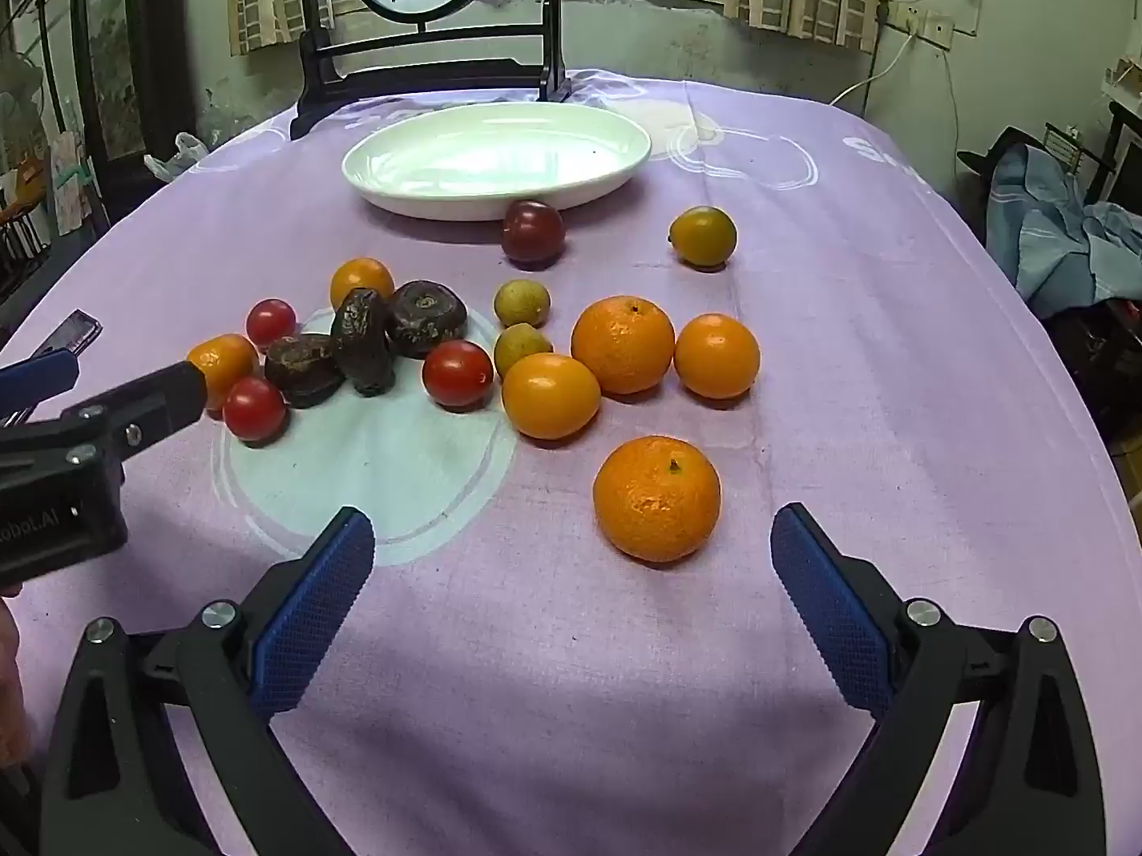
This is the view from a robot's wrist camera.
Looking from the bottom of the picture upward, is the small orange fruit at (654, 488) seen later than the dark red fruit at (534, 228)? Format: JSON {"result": "no"}
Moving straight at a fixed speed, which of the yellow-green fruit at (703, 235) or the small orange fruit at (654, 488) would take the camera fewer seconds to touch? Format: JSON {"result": "the small orange fruit"}
